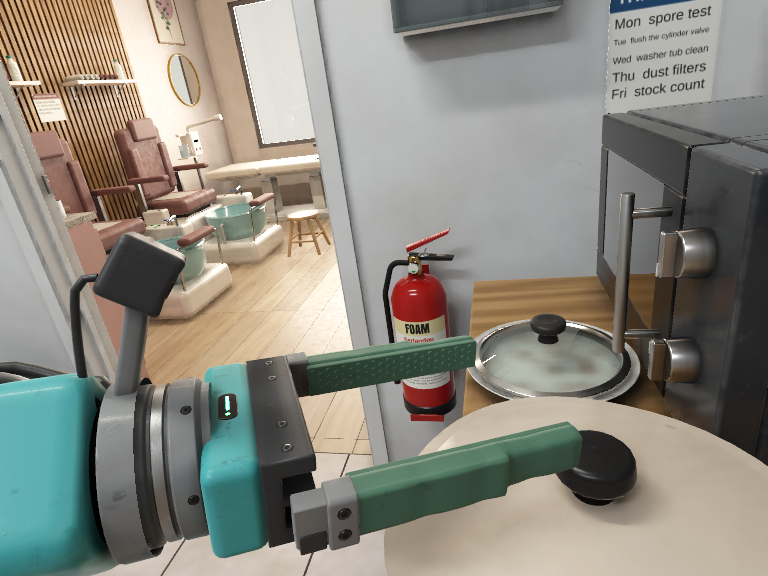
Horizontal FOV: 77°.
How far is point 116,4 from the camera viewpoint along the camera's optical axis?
14.546 feet

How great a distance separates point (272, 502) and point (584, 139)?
45.30 inches

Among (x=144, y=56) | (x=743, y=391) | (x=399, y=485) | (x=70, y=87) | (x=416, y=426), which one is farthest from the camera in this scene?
(x=144, y=56)

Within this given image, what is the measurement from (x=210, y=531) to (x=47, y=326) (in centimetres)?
189.7

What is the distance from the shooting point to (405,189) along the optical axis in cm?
124.7

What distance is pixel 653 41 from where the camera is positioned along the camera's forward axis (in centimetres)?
101.3

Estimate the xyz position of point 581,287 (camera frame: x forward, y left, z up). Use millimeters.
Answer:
(797, -328, 1)

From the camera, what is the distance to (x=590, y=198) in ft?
3.825

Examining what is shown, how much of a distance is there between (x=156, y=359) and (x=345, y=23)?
226.7 cm

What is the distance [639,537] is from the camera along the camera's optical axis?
0.244 meters

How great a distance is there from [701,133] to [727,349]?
220mm

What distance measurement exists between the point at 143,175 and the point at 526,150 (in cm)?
390.4

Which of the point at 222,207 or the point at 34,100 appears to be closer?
the point at 34,100

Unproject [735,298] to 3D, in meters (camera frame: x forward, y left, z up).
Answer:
(0.333, -0.243, -0.007)

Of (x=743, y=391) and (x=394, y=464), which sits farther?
(x=743, y=391)

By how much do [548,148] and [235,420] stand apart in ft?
3.666

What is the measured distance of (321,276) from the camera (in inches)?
144.01

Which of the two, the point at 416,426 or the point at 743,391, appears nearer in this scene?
the point at 743,391

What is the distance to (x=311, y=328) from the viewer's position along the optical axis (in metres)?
2.850

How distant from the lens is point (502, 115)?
1131 mm

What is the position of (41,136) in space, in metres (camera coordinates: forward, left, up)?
(3.215, 2.293, 1.014)

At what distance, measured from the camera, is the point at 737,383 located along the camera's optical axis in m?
0.354

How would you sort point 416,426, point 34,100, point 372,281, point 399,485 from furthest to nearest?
point 34,100
point 416,426
point 372,281
point 399,485
